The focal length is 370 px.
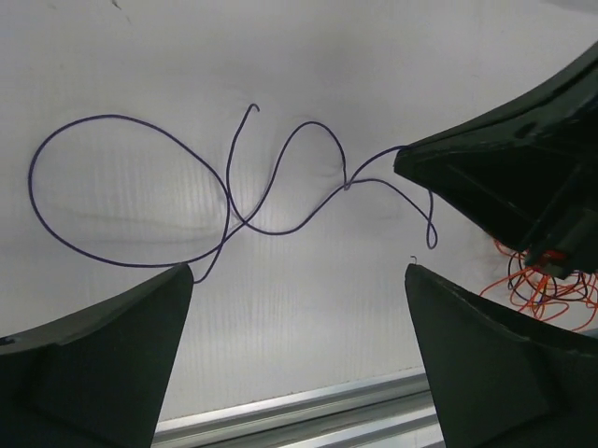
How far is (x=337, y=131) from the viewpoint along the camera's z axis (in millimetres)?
290

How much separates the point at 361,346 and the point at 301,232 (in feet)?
0.374

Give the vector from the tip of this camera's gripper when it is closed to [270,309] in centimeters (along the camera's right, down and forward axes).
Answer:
(-1.4, 4.0, 13.1)

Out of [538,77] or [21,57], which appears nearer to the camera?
[21,57]

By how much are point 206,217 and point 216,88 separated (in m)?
0.092

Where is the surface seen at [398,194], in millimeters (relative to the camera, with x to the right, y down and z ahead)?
(93, -35, 315)

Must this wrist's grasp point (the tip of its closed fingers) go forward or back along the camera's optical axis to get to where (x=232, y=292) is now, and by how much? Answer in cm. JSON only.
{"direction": "forward", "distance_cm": 12.0}

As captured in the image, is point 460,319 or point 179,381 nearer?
point 460,319

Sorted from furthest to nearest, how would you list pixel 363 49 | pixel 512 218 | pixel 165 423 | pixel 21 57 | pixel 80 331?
pixel 363 49 → pixel 165 423 → pixel 21 57 → pixel 512 218 → pixel 80 331

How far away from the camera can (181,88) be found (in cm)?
24.7

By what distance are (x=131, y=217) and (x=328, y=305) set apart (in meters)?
0.162

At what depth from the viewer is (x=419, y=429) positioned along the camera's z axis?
34.2cm

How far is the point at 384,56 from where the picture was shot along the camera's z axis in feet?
0.989

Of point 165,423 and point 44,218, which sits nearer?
point 44,218

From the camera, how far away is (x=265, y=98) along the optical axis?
0.880 feet

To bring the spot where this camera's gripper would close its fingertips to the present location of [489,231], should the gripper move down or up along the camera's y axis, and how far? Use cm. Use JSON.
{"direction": "up", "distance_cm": 1.9}

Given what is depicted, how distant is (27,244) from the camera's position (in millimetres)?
222

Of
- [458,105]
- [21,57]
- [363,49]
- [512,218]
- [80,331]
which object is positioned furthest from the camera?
[458,105]

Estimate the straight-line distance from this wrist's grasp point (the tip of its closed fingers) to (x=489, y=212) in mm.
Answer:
107

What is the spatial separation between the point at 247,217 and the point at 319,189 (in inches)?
2.43

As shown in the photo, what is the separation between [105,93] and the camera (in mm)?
232

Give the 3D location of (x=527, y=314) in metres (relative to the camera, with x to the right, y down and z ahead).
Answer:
(0.254, 0.084, 0.383)

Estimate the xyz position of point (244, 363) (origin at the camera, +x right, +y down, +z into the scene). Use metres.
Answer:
(-0.035, 0.097, 0.276)

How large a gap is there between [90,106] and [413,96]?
251 millimetres

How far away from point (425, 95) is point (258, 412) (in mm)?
301

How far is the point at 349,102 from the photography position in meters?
0.293

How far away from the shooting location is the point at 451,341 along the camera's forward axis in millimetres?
103
